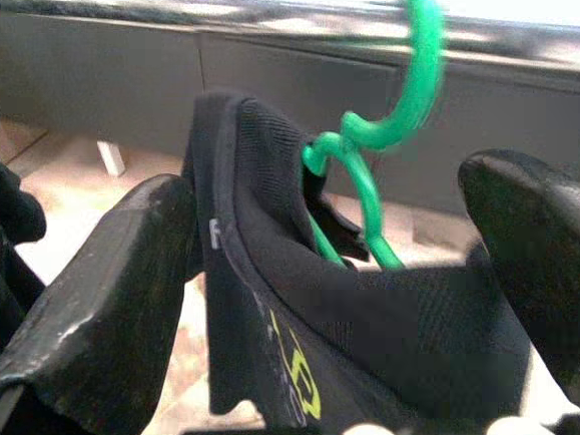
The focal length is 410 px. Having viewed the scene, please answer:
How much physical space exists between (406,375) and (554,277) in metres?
0.039

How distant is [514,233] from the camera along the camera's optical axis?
0.080 m

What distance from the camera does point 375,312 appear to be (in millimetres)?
94

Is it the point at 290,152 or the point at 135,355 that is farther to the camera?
the point at 290,152

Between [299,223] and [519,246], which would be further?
[299,223]

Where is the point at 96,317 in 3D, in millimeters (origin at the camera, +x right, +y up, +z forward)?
(-27, -14, 56)

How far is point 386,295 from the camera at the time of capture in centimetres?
9.3

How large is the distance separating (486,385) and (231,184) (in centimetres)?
9.0

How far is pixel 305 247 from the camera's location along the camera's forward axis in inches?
4.95

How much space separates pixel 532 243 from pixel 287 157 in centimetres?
8.1

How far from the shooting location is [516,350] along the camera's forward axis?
0.286 ft

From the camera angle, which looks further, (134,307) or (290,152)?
(290,152)

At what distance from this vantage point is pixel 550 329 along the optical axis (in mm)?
74

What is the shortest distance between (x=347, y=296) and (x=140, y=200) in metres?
0.053

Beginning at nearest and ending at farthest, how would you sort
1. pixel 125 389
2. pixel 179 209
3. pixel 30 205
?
pixel 125 389 < pixel 179 209 < pixel 30 205

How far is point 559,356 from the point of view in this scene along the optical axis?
7.2cm

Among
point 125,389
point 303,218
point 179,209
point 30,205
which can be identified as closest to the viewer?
point 125,389

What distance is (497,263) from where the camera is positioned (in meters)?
0.088

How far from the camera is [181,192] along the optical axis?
0.091 m

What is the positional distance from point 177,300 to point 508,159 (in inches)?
2.96

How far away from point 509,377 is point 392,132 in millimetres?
62

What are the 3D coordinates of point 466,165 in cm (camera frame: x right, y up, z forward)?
(4.3, 1.3, 9.7)

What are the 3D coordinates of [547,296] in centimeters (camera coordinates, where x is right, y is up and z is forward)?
(4.7, -1.4, 7.3)
